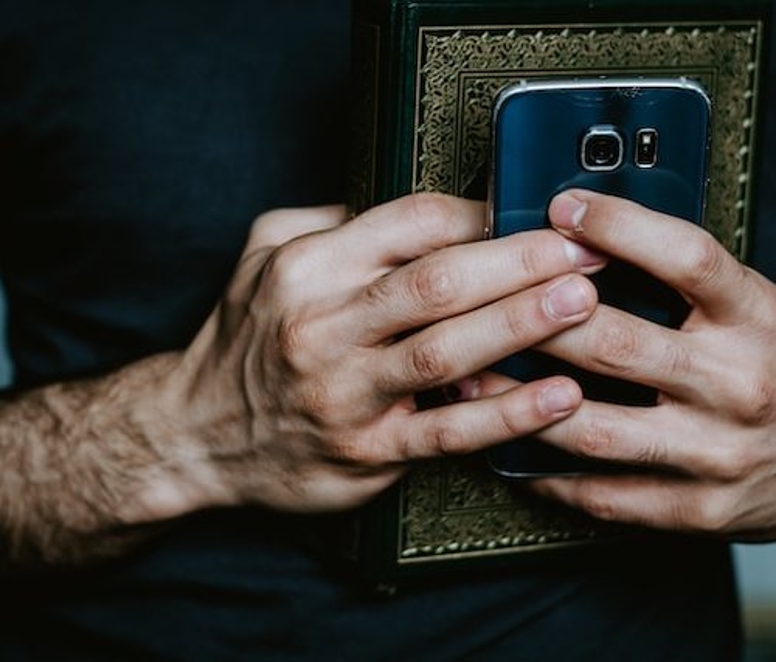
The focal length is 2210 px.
### How far does the smartphone extend at its longest? Use cm.
14 cm.

### Measure the width of the smartphone from the image. Use cm.
7 cm.

